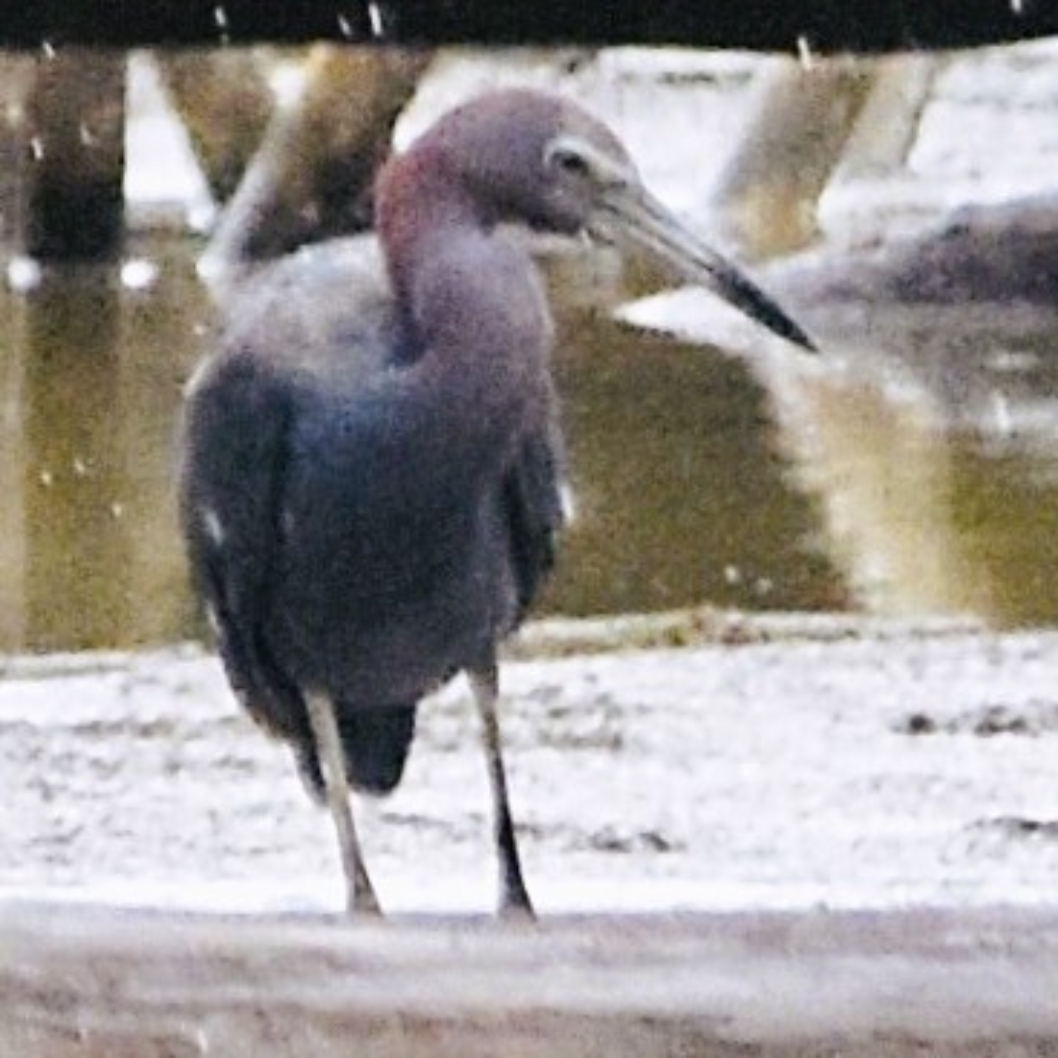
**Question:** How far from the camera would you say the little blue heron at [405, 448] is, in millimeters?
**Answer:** That's 1353 millimeters.

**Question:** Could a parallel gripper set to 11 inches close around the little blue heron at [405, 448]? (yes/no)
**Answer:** yes

